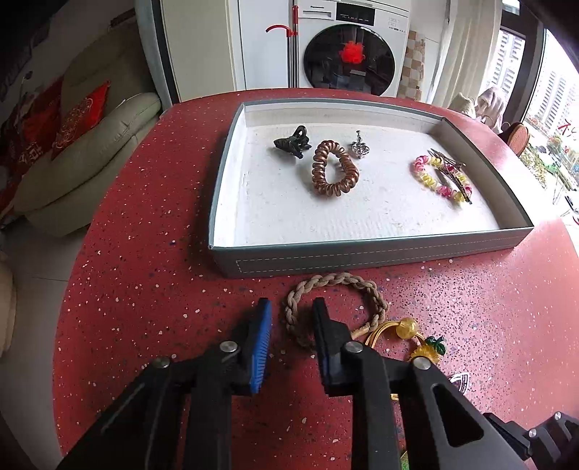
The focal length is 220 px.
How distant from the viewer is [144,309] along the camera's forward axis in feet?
0.429

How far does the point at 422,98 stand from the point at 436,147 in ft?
4.244

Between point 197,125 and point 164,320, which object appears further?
point 197,125

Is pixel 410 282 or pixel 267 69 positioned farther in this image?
pixel 267 69

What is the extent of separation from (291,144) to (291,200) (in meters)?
0.066

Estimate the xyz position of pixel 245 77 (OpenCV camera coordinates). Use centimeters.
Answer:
(-25.4, -92.5, 93.9)

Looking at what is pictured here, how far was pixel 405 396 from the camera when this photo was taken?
0.060 meters

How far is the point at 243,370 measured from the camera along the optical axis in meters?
0.069

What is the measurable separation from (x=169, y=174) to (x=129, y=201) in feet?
0.181

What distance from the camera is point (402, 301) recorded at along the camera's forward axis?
0.132m

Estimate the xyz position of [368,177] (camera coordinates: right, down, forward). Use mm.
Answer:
(71, -65, 192)

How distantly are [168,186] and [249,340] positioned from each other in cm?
19.1

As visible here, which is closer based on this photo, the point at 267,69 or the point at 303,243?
the point at 303,243

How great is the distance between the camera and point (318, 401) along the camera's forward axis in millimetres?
102

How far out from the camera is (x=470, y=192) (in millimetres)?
179

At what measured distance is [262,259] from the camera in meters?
0.121

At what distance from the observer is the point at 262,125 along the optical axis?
9.91 inches
